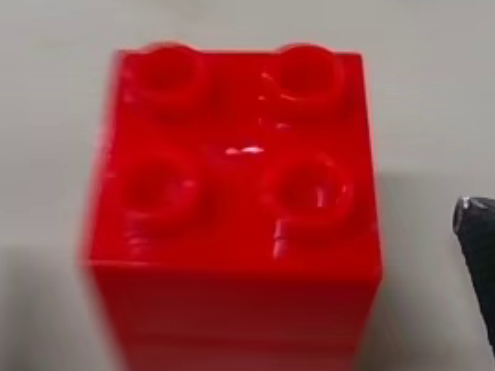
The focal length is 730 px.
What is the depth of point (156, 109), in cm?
9.2
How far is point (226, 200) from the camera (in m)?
0.086
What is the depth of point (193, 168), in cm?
8.6
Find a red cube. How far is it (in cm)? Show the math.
Location: (231, 259)
Edges: (92, 206), (378, 223)
Size in pixels = sqrt((378 - 92)**2 + (223 - 206)**2) = 287 px
True size ~ 3.3 cm
Depth = focal length * true size / size in pixels = 730 * 3.3 / 287 = 8.4 cm
